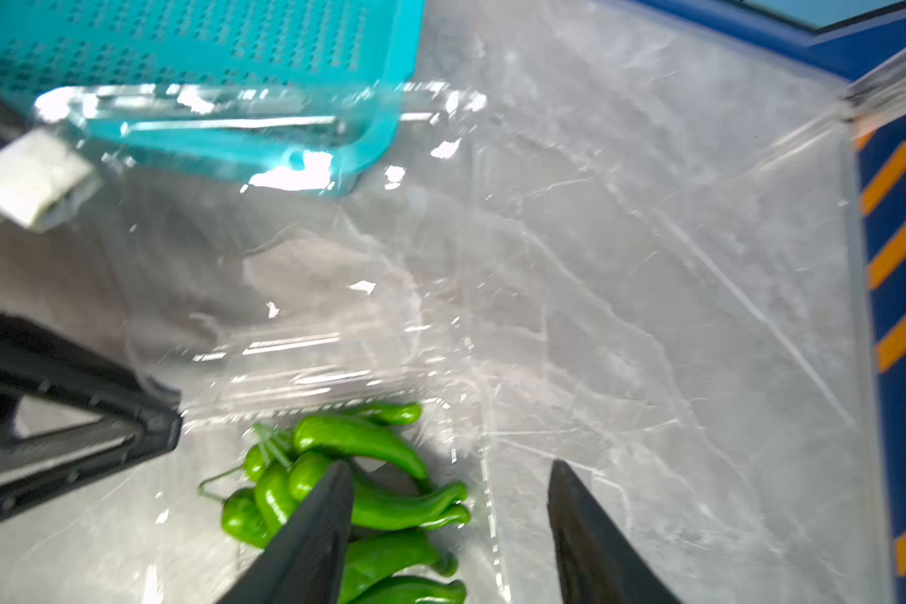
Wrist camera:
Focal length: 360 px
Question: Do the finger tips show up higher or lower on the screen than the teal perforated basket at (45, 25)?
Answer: lower

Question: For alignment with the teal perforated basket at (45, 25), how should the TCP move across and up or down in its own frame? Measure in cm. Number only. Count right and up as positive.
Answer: [-31.6, 12.7]

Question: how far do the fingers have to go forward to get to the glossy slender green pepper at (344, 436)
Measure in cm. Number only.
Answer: 8.2

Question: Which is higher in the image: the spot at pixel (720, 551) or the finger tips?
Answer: the finger tips

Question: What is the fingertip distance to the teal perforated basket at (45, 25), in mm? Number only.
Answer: 430

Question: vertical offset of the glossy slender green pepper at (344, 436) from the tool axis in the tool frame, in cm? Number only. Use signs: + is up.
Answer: -8.0

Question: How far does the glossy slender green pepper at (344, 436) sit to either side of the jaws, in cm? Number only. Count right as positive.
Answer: -6.1

